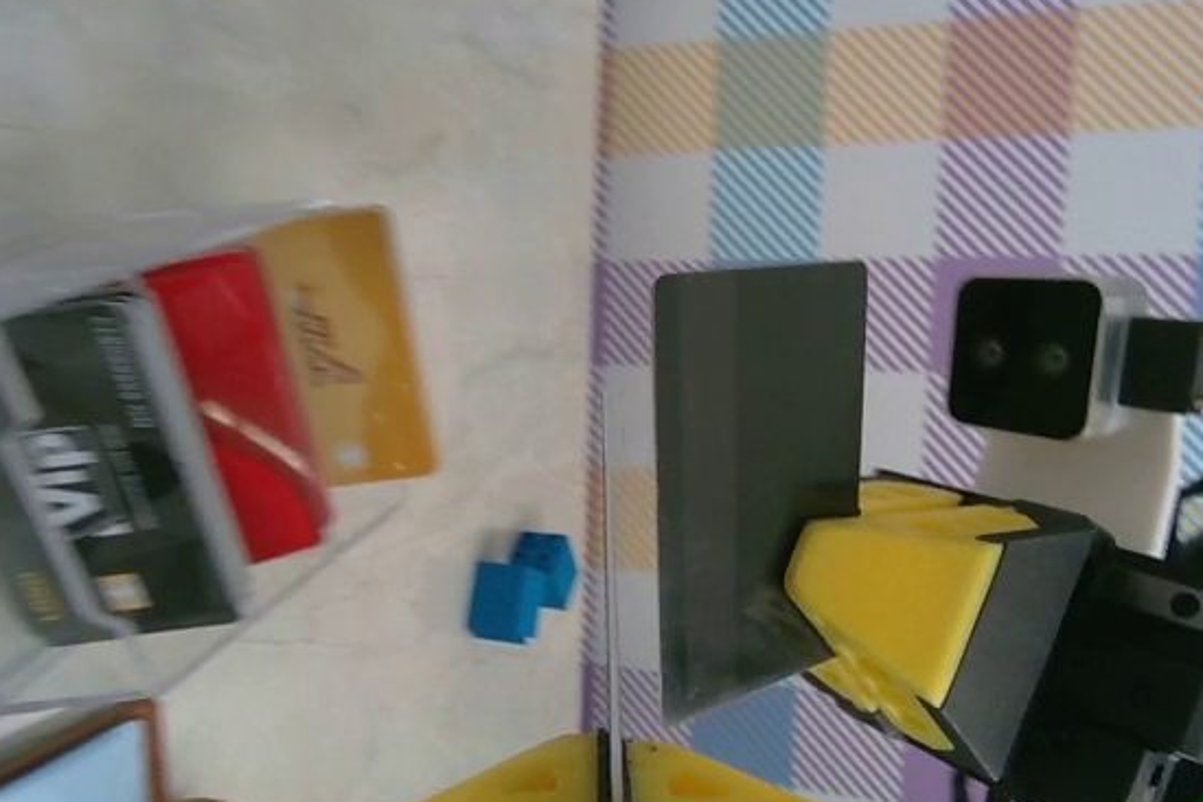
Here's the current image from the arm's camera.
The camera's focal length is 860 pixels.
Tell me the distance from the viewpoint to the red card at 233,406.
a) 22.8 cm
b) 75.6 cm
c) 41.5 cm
a
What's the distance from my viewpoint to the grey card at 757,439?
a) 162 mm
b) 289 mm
a
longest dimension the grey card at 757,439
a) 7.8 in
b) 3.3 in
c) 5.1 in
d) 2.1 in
b
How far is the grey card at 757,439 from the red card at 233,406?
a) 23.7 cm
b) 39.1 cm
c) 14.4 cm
c
